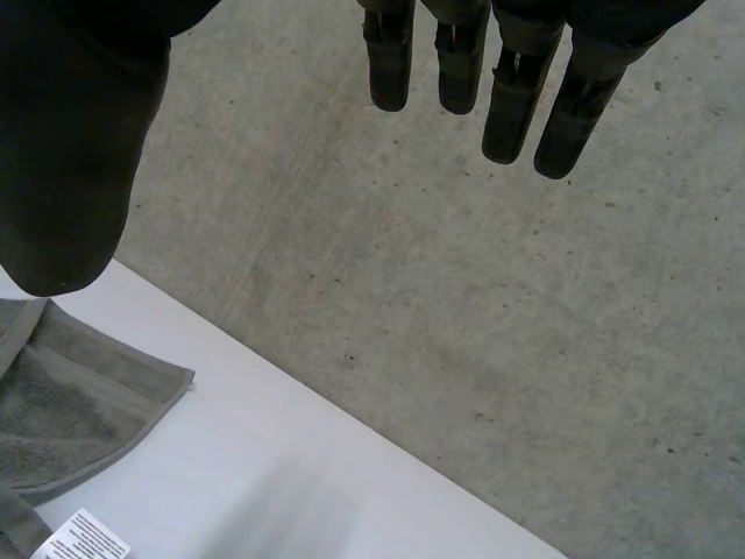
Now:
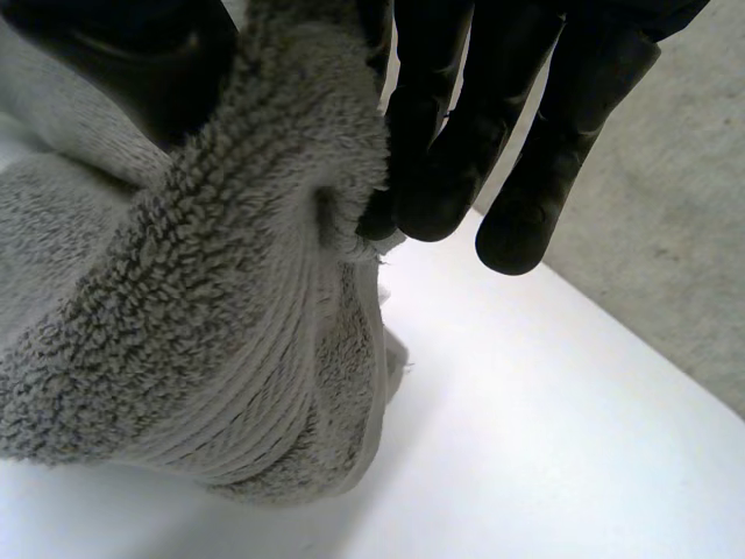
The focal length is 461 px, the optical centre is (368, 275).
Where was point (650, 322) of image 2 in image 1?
[482, 480]
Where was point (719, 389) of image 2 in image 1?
[549, 535]
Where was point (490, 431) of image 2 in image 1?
out of view
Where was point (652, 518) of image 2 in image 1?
out of view
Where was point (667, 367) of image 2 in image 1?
[504, 524]
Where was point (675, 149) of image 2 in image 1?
[472, 328]
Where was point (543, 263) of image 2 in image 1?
[381, 436]
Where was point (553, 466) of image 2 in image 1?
out of view
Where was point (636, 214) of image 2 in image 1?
[452, 384]
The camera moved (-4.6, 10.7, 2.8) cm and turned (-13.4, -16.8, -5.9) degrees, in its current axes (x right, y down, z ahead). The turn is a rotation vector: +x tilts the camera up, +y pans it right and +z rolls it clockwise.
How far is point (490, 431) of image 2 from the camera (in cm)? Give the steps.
Match in image 1: out of view, so can't triangulate
Depth: about 34.7 cm
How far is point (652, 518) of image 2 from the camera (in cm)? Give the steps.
Match in image 1: out of view, so can't triangulate
Depth: about 36.2 cm
